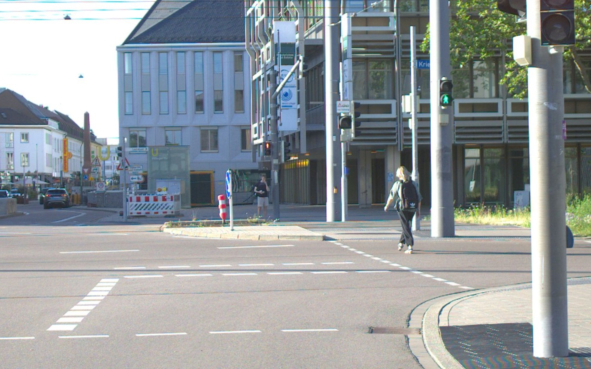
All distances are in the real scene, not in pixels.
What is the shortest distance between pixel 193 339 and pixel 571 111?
183 ft

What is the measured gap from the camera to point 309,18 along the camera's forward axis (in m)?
69.6

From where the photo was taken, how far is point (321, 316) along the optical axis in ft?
48.9

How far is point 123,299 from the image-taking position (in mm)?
17096

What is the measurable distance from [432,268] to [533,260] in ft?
8.08

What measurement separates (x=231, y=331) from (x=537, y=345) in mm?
2947

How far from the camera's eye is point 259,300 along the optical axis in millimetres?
16821

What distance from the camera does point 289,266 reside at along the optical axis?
22.6 meters

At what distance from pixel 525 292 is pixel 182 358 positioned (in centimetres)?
750

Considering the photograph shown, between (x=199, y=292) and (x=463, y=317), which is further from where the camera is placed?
(x=199, y=292)

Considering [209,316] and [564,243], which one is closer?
[209,316]

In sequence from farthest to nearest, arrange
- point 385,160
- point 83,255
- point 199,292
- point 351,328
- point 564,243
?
point 385,160 → point 564,243 → point 83,255 → point 199,292 → point 351,328

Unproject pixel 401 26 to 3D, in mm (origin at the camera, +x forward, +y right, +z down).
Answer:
(65850, 4880, -7248)

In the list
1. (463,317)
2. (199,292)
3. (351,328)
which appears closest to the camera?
(351,328)

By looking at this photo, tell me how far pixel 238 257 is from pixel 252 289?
6368 mm

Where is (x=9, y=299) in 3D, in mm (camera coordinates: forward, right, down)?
(17186, -3471, 1391)

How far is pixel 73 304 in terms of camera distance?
651 inches

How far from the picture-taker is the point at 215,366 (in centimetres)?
1118

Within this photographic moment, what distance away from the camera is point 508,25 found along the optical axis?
60.4 metres

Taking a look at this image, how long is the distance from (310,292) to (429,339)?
5.12 meters

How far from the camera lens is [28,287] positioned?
1895 centimetres

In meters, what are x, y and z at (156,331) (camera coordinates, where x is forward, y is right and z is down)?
(13.53, -1.32, 1.39)

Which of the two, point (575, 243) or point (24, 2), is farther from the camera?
point (24, 2)
